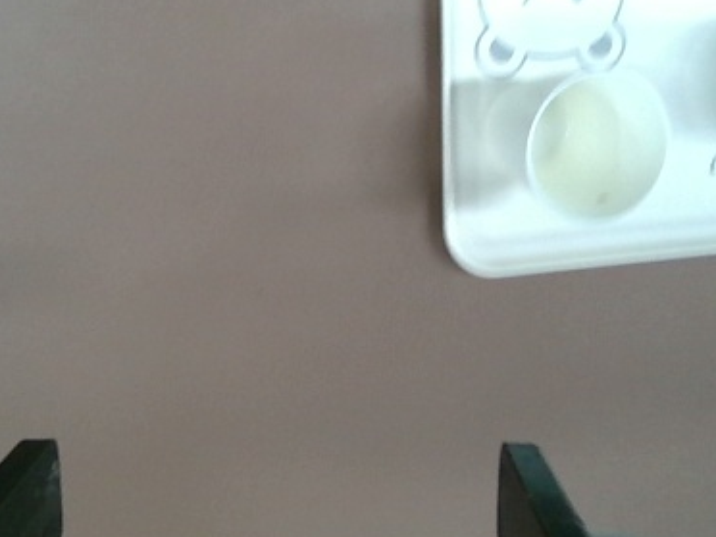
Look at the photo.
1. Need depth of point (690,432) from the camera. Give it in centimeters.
Estimated at 53.4 cm.
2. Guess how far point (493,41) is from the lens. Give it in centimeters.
It's about 42.3 cm away.
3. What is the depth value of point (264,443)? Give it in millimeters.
Somewhere near 466 mm.
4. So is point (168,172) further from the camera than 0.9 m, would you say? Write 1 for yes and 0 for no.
0
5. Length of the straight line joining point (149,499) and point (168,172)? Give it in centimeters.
About 20.2 cm apart.
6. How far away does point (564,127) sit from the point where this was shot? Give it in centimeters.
I'd estimate 44.5 cm.
